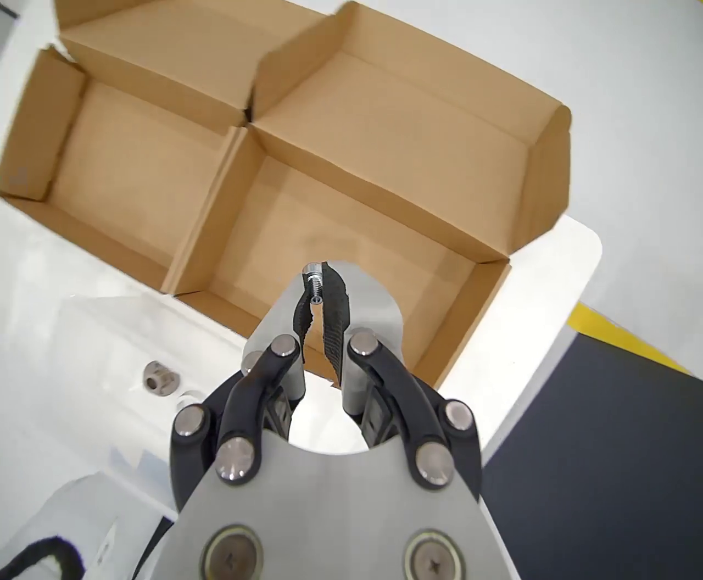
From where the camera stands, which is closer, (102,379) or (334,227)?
(334,227)

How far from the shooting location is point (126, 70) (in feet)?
1.012

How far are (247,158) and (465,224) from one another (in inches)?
10.11

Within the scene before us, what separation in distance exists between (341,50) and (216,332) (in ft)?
1.439

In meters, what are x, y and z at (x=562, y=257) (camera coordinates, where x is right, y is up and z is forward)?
(0.292, 0.029, 0.318)

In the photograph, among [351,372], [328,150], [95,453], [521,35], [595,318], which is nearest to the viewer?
[351,372]

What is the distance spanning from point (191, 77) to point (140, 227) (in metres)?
0.209

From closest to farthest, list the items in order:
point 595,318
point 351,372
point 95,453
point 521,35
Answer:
point 351,372 < point 95,453 < point 521,35 < point 595,318

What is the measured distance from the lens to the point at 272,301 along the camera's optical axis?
36.0 cm

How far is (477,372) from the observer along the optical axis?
1.117 ft

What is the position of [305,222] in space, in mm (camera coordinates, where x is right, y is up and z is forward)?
(-41, 76, 347)

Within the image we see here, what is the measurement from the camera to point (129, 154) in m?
0.363

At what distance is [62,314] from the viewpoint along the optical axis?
11.43 inches

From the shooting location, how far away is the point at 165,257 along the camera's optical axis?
14.61 inches

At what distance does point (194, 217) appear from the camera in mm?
294

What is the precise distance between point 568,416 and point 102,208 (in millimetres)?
1277

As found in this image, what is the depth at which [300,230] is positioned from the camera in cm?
34.9

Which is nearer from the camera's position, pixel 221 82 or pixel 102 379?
pixel 221 82

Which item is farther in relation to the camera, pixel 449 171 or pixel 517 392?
pixel 517 392

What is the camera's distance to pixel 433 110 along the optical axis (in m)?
0.334

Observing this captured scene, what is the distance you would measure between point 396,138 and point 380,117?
37mm

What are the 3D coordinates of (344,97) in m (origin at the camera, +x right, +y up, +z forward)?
(0.011, 0.224, 0.315)

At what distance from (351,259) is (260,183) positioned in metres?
0.156
